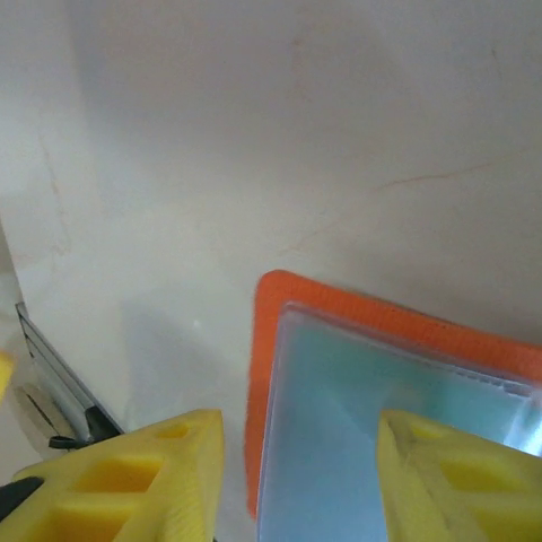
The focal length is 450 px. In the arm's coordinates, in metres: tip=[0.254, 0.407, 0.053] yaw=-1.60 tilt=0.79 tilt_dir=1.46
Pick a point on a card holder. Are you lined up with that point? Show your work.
Card holder: at (409, 322)
Going straight down, the gripper lands at: (395, 360)
Error right in the picture ≈ 0.001 m
Error up in the picture ≈ 0.010 m
Picture right, in the arm's axes = (cos(yaw), sin(yaw)) = (cos(-1.60), sin(-1.60)) = (-0.029, -1.000)
Picture up, in the arm's axes = (-sin(yaw), cos(yaw)) = (1.000, -0.029)
Move = error right * picture right + error up * picture up = 0.001 * (-0.029, -1.000) + 0.010 * (1.000, -0.029) = (0.010, -0.001) m
Target = tip + move = (0.254, 0.407) + (0.010, -0.001) = (0.264, 0.406) m
Length of the move = sqrt(0.010^2 + (-0.001)^2) = 0.010 m
Lined up (within 0.02 m)? 0.010 < 0.02, so yes
